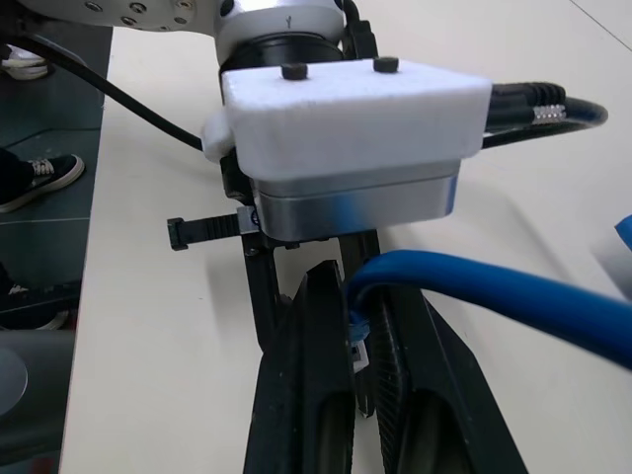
By my estimate, point 249,233 is thirteen centimetres from the camera.
Comparing point 452,195 and point 113,16, the more distant object is point 113,16.
The direct distance between point 452,195 and point 334,236 works out to three centimetres.
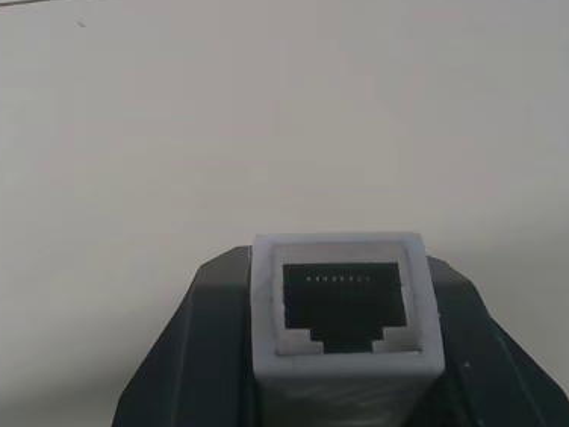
By my estimate, the white coupler at 347,344 is seven centimetres from the camera.
Comparing point 439,397 and point 74,12, the more distant object is point 74,12.
The direct distance between the white coupler at 347,344 and point 439,397 works out to one centimetre.
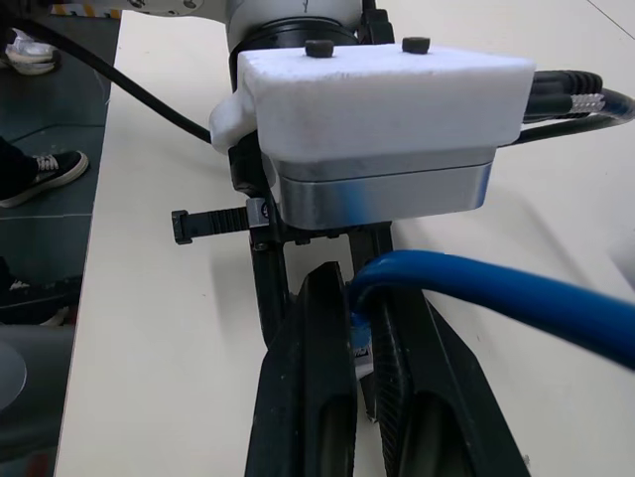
By my estimate, point 21,447 is twenty-nine centimetres from the camera.
Comparing point 279,268 and point 542,72, the more distant object is point 279,268.
The direct distance between point 542,72 and point 279,268 works out to nine centimetres.
